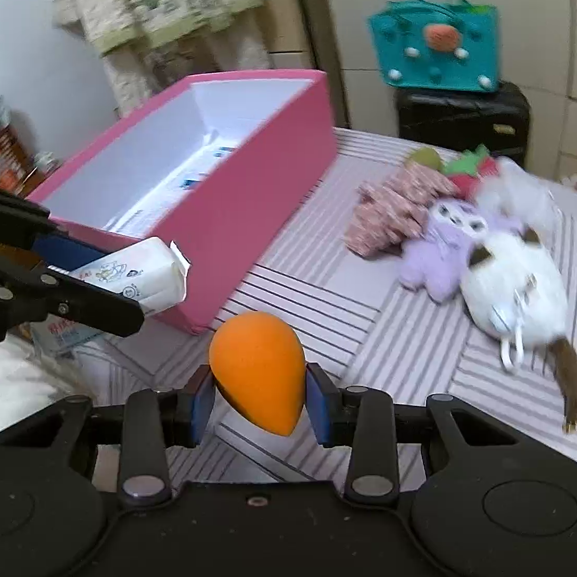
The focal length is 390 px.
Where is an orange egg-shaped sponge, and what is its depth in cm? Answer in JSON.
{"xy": [255, 354], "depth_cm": 14.5}
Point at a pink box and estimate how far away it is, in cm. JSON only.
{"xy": [276, 115], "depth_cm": 30.6}
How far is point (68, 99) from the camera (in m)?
1.288
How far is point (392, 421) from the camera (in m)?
0.086
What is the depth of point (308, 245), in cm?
34.2
